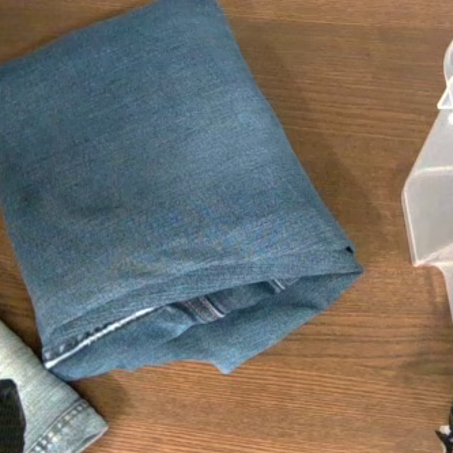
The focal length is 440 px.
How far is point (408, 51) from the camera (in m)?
0.36
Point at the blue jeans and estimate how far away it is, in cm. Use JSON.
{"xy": [182, 245], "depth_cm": 25.4}
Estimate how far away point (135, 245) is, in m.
0.26
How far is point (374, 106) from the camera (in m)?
0.35
